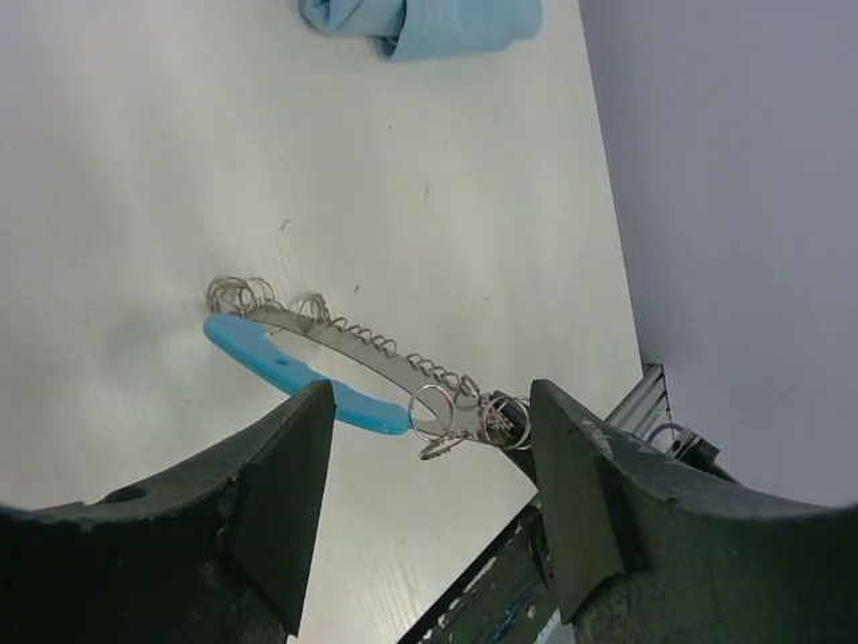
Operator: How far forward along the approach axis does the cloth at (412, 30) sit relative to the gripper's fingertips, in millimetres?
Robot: 310
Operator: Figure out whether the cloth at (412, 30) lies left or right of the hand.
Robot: left
